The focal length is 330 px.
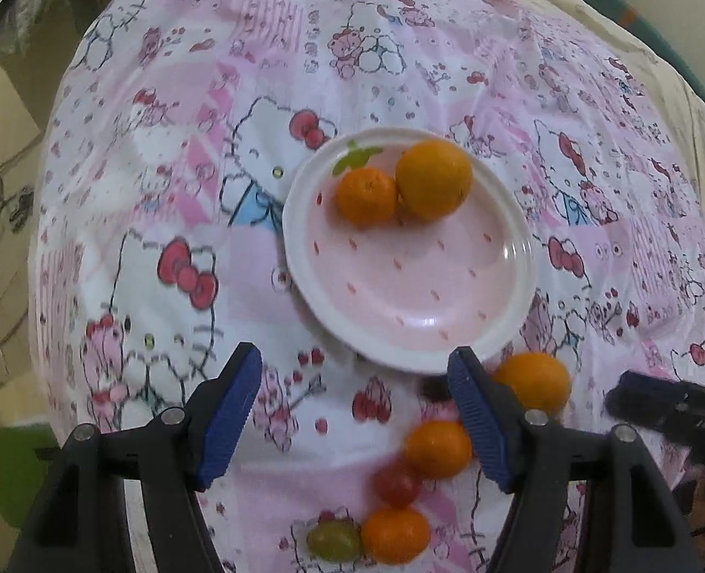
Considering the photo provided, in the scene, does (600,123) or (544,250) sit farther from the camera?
(600,123)

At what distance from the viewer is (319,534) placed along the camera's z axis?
0.158 m

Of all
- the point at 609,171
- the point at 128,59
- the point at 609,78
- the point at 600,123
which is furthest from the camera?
the point at 609,78

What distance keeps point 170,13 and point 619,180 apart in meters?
0.572

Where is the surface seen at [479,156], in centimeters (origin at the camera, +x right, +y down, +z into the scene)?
(12.8, -12.9, 29.9)

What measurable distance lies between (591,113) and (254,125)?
486mm

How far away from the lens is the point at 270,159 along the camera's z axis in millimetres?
239

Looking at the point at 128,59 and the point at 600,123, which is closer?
the point at 128,59

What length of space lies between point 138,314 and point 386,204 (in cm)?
18.0

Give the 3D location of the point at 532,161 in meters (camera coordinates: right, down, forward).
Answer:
(0.192, -0.130, 0.299)

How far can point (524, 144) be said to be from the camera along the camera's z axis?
30.6 cm

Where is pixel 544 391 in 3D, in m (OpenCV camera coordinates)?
(0.129, 0.072, 0.190)

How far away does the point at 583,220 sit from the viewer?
0.298m

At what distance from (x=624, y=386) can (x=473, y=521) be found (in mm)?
143

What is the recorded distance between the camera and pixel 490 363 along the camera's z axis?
237 millimetres

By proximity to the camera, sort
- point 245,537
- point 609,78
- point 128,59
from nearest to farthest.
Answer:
point 245,537
point 128,59
point 609,78

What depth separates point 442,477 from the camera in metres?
0.182

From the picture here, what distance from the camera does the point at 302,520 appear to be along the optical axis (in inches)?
6.68

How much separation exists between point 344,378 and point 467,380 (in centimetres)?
12.0

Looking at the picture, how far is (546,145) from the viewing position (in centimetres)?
31.4

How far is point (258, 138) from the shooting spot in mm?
241

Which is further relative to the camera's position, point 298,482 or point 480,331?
point 480,331

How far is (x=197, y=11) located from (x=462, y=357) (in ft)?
1.347
